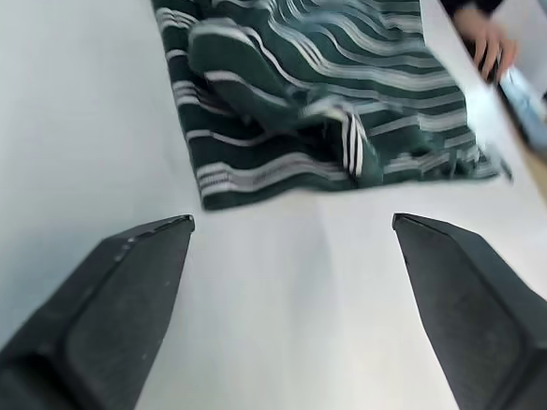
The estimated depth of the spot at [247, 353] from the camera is 0.101 metres.
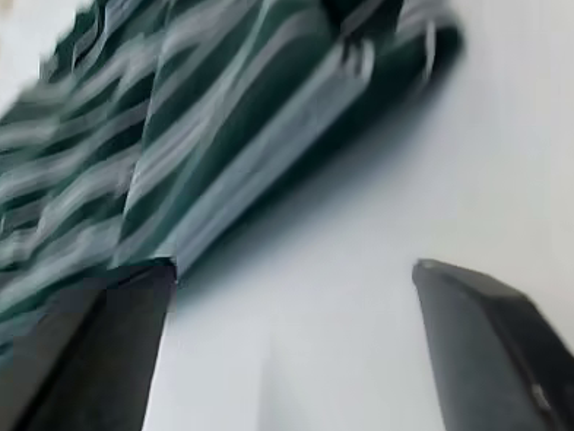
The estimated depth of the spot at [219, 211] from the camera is 0.139 metres.
